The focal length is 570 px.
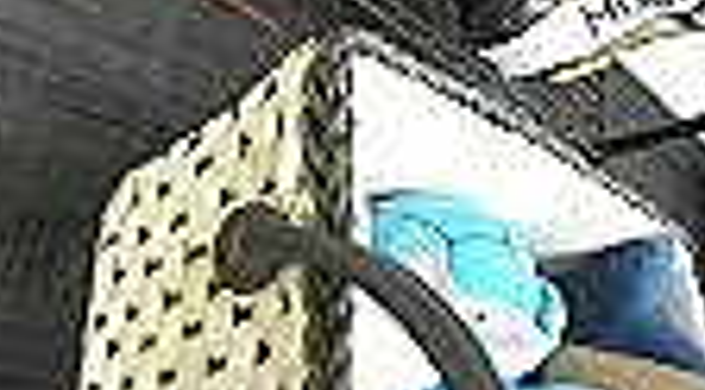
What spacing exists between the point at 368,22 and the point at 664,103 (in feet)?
3.012

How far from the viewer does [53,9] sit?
1.852 feet

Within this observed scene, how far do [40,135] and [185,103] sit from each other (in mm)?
155

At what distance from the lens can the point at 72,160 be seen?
0.544 metres

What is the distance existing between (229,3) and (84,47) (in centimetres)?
19.7

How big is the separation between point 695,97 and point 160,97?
128.7 cm

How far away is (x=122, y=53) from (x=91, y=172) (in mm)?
135

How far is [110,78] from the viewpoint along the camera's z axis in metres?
0.587

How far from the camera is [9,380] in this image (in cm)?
46.7

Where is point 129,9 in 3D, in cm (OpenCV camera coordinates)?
(-23.6, -19.6, 61.7)

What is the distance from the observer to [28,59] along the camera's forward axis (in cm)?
53.8

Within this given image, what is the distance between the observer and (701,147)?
156.1 centimetres

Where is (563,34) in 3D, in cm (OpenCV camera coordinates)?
(23.2, -17.6, 62.4)

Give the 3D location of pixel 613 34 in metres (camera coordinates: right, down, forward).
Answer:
(0.285, -0.175, 0.616)

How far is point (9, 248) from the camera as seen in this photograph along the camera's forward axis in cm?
49.2

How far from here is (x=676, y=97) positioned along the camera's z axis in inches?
53.86

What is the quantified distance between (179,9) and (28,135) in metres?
0.229

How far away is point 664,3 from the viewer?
1.899ft
